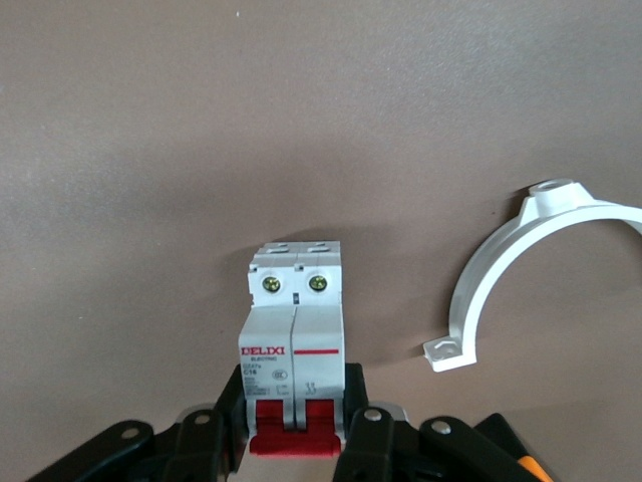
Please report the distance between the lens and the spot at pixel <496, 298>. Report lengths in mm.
approx. 201 millimeters
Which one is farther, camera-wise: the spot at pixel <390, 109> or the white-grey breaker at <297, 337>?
the spot at pixel <390, 109>
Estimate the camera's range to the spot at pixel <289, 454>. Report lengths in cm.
approx. 13.1 centimeters
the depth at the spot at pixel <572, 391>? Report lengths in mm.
approx. 219 millimeters
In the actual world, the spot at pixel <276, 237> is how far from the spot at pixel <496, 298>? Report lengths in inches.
approx. 4.6 inches
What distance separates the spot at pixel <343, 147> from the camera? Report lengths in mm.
approx. 178 millimeters
